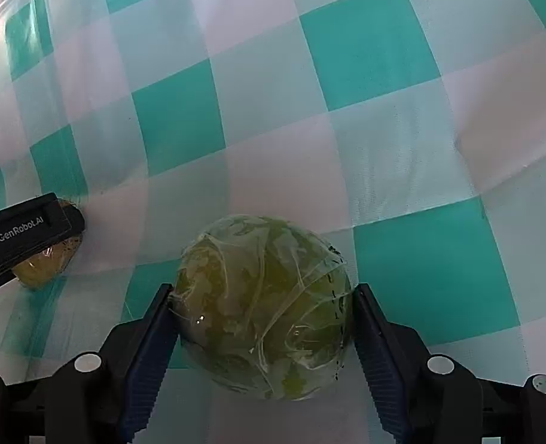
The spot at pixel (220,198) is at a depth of 7 in.
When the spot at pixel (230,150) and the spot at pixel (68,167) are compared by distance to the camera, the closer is the spot at pixel (230,150).
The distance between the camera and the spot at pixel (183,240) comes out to 7 in.
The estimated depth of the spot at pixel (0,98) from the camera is 9 in.
